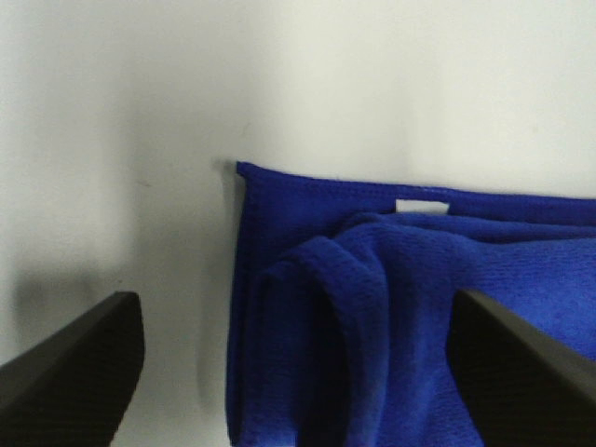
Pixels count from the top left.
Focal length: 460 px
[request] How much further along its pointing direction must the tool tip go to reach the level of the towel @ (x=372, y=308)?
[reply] 8 millimeters.
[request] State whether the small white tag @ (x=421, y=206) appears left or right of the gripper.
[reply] Right.
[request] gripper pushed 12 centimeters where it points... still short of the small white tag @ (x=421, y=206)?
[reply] No.
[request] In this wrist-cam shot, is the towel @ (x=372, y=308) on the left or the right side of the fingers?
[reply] Right.
